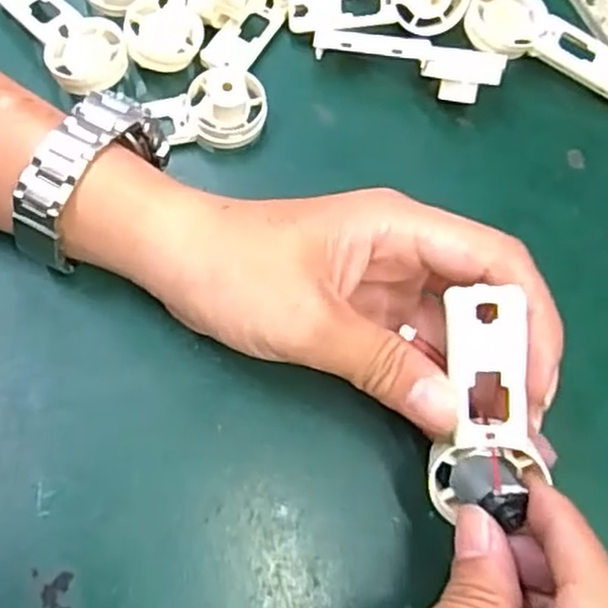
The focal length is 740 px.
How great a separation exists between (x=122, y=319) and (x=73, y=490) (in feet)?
0.240

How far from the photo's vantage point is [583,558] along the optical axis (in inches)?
9.33

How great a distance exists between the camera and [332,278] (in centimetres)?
26.6

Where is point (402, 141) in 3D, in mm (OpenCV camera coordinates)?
(48, -83, 374)

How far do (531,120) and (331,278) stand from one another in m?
0.186

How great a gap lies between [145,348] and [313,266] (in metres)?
0.101

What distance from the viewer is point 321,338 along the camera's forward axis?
0.252 meters

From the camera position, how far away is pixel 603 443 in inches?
13.22

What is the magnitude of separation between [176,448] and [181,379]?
2.9 cm

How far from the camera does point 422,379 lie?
0.262 m

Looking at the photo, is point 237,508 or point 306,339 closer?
point 306,339

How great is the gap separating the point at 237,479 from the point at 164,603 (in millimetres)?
53

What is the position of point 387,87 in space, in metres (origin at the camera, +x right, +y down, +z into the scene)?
(0.043, -0.115, 0.385)

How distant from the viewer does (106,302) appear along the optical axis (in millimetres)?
326

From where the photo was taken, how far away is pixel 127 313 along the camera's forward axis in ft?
1.068

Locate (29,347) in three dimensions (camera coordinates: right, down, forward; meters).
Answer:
(-0.122, 0.019, 0.316)

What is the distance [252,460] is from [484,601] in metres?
0.104

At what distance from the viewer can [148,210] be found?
0.892 feet

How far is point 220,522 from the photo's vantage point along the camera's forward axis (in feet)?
0.999
